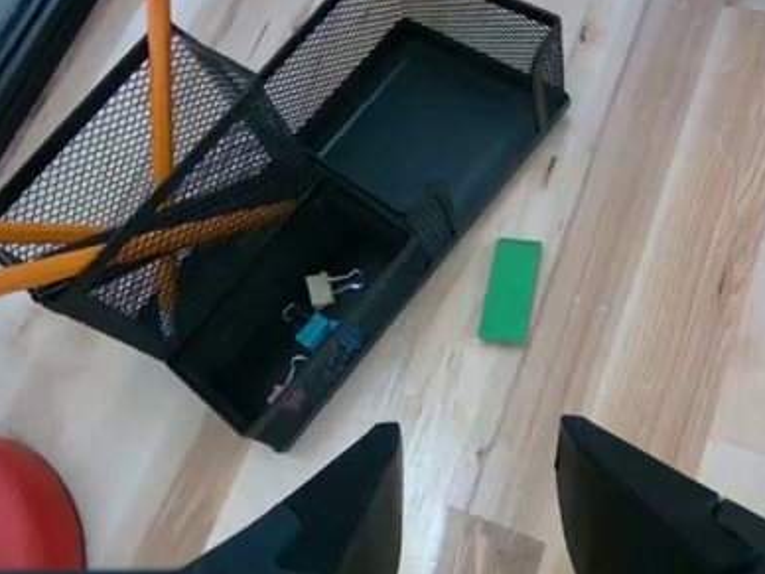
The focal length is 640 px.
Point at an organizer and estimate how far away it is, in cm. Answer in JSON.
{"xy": [349, 152], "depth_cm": 31.7}
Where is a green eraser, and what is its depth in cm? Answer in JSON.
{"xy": [515, 255], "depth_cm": 27.6}
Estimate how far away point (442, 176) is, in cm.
30.1
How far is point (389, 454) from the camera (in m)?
0.090
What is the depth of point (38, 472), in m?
0.285
